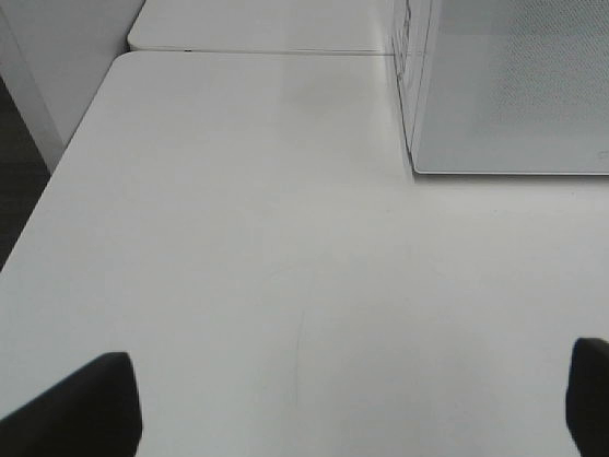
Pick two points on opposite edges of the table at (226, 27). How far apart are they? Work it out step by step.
True size ≈ 34.4 cm
Endpoints: (132, 27), (385, 27)
Size in the image = 385 − 132 = 253 px
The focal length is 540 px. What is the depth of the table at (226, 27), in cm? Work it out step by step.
Distance from the camera = focal length × true size / size in the image = 540 × 34.4 / 253 = 73.4 cm
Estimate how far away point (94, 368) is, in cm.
10.6
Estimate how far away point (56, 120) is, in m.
0.543
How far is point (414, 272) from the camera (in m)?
0.469
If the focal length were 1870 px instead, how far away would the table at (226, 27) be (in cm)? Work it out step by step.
Distance from the camera = focal length × true size / size in the image = 1870 × 34.4 / 253 = 254.3 cm
